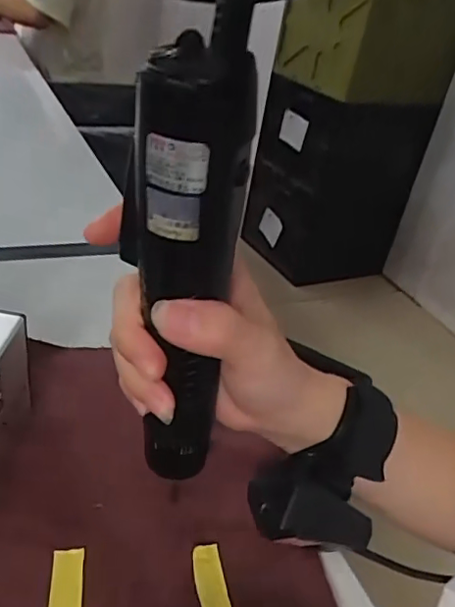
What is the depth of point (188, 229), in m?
0.222
